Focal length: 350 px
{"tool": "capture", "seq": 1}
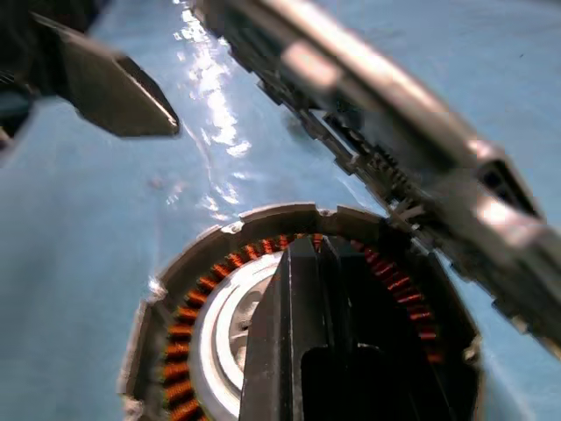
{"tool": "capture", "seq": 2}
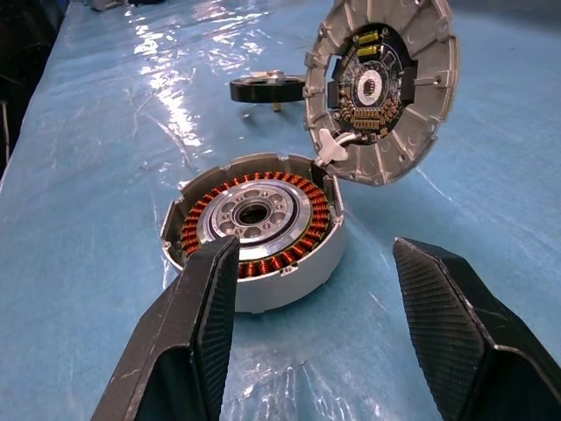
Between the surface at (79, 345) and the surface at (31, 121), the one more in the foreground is the surface at (79, 345).
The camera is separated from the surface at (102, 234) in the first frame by 203 mm.
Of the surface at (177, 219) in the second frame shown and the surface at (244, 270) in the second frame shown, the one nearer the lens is the surface at (244, 270) in the second frame shown.
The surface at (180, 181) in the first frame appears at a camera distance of 232 mm.
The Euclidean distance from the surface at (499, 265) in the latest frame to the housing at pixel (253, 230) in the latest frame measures 123 mm.
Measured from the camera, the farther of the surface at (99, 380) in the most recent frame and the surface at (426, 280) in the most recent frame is the surface at (99, 380) in the most recent frame.
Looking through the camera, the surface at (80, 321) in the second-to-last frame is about 158 mm away.
